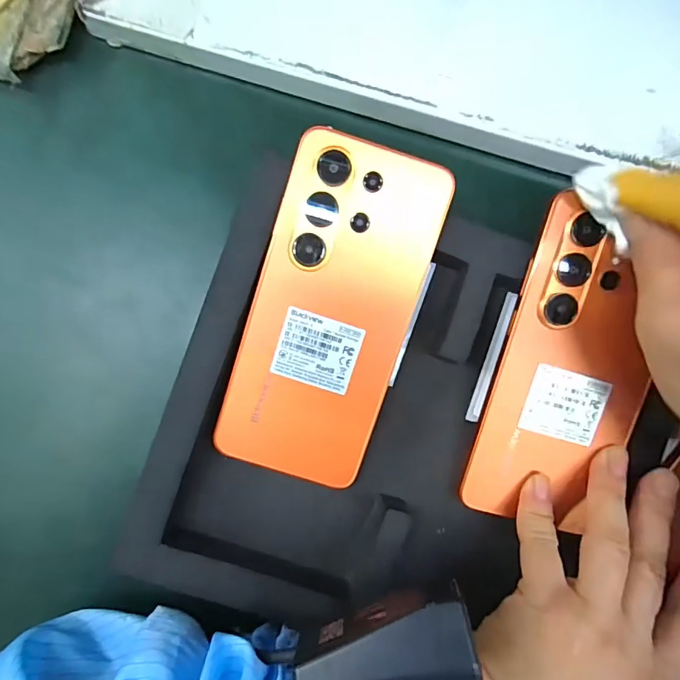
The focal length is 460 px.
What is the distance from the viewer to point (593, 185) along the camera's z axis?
20.6 centimetres

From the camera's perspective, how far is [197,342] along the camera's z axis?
0.747 feet

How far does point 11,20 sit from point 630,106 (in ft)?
1.108

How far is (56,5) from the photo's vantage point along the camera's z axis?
0.805 ft

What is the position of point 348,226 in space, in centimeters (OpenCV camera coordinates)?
(0.4, -5.5, 22.3)

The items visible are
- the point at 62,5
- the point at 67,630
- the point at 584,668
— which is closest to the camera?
the point at 584,668

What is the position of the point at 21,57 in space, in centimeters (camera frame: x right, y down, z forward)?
(-17.3, -15.3, 24.8)

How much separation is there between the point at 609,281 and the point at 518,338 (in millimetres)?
52

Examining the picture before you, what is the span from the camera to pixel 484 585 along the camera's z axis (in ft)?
0.791

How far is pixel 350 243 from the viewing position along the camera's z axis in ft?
0.736

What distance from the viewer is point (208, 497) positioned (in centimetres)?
23.0

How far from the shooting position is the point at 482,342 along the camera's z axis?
256 mm

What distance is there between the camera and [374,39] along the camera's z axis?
9.81 inches

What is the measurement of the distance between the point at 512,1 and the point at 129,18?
20.9 centimetres

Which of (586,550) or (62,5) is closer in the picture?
(586,550)

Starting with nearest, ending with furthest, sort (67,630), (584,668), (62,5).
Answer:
(584,668), (67,630), (62,5)

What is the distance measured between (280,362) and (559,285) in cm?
14.3

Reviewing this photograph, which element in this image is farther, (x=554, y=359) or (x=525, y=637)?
(x=554, y=359)

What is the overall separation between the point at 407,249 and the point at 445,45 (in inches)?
4.86

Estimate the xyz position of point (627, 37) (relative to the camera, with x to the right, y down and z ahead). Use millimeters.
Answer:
(163, -171, 260)

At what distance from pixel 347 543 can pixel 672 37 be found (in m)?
0.335

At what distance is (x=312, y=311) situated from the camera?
0.746ft

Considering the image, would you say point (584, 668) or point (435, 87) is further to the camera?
point (435, 87)
